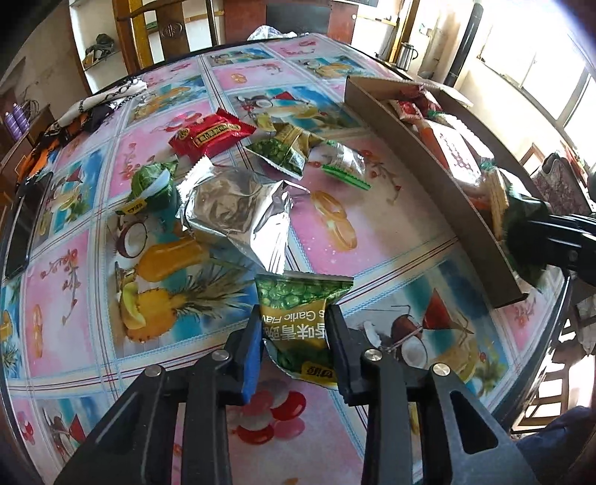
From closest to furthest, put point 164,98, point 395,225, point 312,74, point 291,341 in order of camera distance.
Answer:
point 291,341 → point 395,225 → point 164,98 → point 312,74

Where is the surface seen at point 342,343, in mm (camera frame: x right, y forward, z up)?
(18, 86, -37)

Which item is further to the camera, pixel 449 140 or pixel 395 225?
pixel 449 140

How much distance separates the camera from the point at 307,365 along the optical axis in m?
0.097

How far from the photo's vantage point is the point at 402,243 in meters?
0.163

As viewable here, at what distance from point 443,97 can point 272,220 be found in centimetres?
38.8

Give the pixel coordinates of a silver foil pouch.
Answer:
(238, 220)

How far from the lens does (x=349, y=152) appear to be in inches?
6.82

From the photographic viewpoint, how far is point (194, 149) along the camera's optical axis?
174 millimetres

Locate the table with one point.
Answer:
(93, 291)

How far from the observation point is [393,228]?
0.554ft

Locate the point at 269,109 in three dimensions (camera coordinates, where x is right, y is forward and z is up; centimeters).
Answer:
(-3.3, 23.1, 16.6)

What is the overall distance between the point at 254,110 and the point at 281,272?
0.208 metres

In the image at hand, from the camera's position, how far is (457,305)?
0.470 feet

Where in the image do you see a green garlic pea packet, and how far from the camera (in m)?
(298, 321), 0.103 m

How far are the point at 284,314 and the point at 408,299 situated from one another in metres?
0.091

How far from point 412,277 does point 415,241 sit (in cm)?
3.1

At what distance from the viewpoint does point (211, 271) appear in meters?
0.143

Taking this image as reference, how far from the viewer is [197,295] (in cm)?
13.5

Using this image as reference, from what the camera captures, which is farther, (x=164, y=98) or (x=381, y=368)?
(x=164, y=98)
